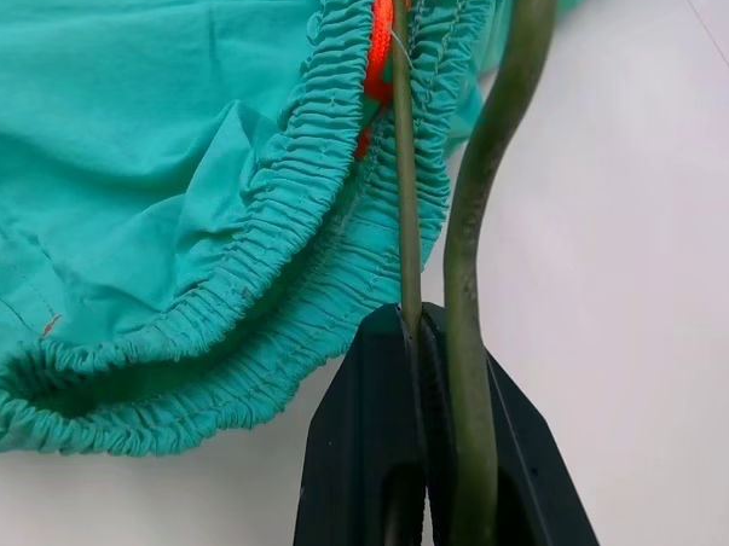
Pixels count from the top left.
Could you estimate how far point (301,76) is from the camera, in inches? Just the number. 4.6
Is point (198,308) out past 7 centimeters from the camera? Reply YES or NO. YES
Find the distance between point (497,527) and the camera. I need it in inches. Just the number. 2.4
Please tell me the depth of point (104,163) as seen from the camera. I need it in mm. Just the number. 117
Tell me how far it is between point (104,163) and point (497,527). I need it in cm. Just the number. 11.6
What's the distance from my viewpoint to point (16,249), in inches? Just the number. 4.2
